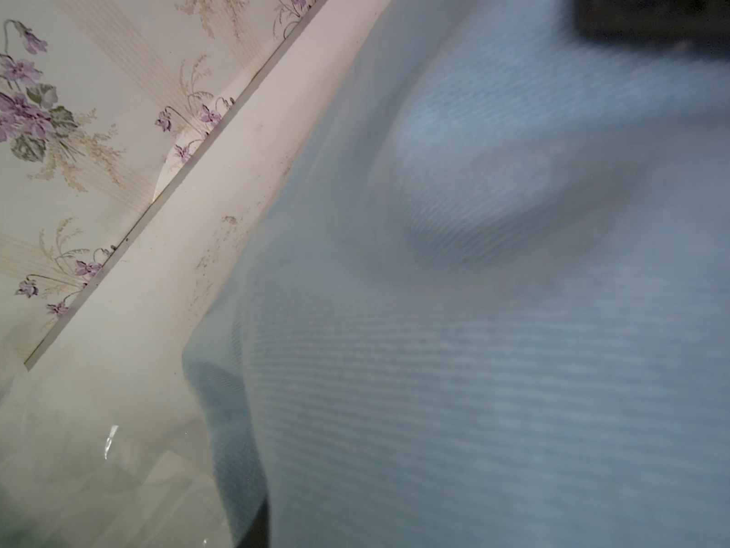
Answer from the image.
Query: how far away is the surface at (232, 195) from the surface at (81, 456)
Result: 26.9cm
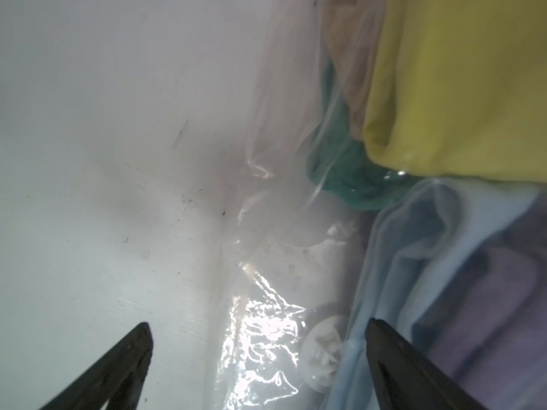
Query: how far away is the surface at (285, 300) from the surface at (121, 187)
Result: 12.5cm
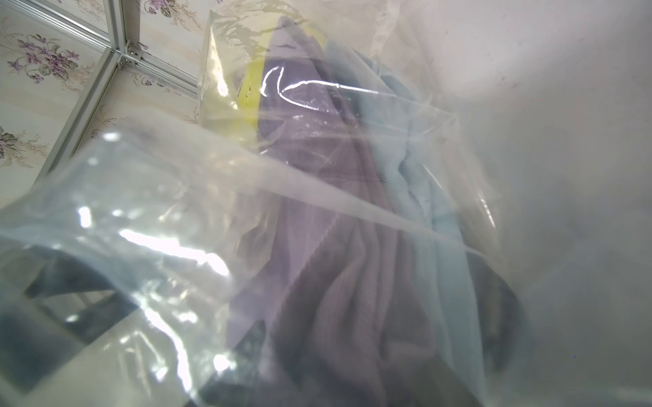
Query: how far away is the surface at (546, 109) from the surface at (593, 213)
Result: 5.5cm
